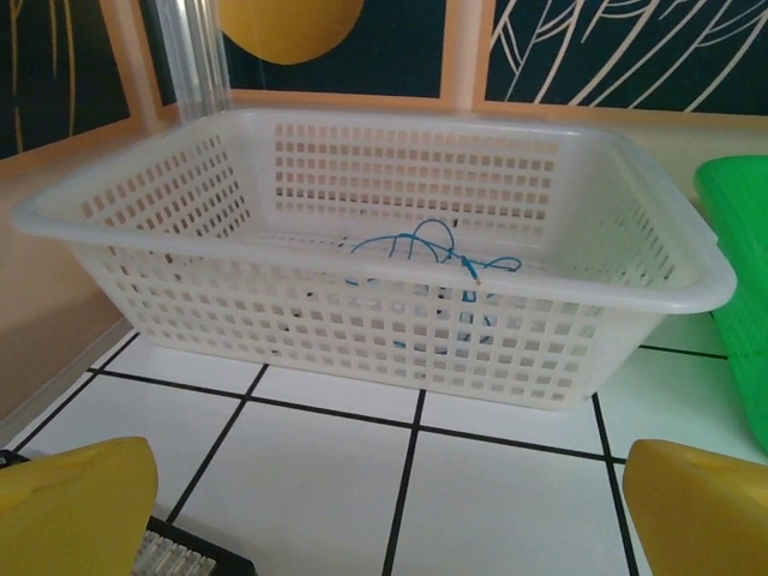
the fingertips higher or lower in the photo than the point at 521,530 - Higher.
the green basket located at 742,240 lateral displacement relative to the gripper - 18 centimeters right.
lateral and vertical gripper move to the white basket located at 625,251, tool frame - 14 centimeters right, 3 centimeters down.
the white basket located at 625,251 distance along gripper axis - 19 centimeters.
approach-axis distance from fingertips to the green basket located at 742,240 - 16 centimeters.
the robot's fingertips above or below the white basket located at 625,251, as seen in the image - Below.
